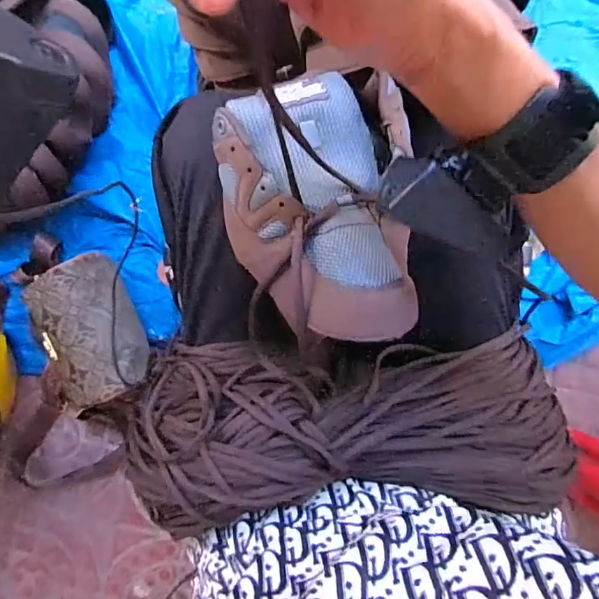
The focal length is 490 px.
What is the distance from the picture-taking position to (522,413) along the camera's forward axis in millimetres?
403

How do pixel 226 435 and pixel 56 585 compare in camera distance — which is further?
pixel 56 585

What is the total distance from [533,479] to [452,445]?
75 millimetres

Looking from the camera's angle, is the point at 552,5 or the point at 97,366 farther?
the point at 552,5

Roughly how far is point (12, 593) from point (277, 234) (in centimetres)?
86.8

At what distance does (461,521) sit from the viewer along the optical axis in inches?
11.91

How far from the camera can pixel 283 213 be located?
0.306 meters

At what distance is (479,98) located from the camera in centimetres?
20.2

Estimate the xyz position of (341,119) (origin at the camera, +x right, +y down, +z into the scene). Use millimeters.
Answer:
(29, -122, 332)

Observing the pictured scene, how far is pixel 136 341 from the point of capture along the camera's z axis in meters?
0.728

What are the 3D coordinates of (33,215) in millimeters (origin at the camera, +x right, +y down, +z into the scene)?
(-409, -129, 753)

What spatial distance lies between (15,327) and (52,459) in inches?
8.89

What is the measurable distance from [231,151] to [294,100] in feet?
0.188

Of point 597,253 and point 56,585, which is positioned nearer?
point 597,253

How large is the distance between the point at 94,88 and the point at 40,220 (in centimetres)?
21.9

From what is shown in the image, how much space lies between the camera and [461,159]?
228mm

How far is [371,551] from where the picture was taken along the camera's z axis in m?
0.281

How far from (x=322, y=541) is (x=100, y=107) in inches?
28.34

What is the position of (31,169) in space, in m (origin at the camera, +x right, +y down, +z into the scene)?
(-0.389, -0.189, 0.711)

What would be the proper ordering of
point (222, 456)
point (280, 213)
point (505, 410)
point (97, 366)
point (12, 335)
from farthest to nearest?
1. point (12, 335)
2. point (97, 366)
3. point (505, 410)
4. point (222, 456)
5. point (280, 213)

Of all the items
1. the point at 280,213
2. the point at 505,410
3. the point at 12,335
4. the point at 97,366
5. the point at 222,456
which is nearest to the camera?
the point at 280,213

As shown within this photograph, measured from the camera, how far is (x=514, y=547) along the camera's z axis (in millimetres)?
261

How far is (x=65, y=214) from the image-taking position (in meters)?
0.779
